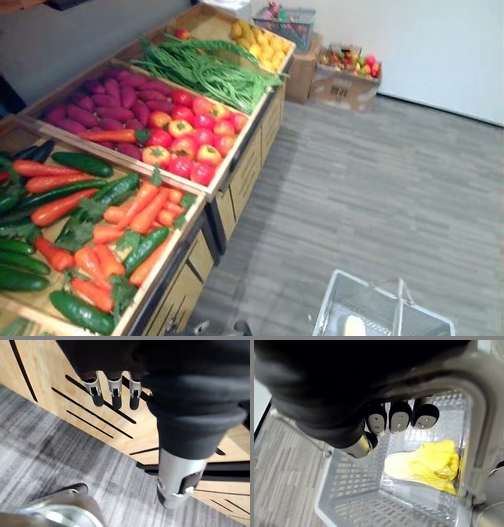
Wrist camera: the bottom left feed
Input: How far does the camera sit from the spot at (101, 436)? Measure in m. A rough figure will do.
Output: That's 0.58 m.
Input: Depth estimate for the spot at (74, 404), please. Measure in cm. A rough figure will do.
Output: It's roughly 43 cm from the lens.
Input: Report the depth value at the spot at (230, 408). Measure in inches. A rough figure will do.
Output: It's roughly 2 in from the lens.
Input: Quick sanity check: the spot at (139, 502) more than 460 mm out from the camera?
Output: yes
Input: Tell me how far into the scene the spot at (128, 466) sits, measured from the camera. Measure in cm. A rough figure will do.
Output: It's roughly 77 cm from the lens.
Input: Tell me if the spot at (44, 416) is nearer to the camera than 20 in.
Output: no
